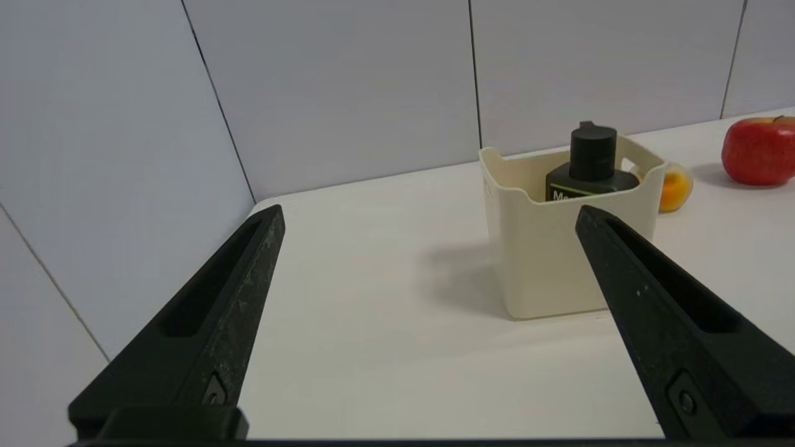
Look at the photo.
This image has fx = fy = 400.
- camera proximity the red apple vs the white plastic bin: white plastic bin
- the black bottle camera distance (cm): 30
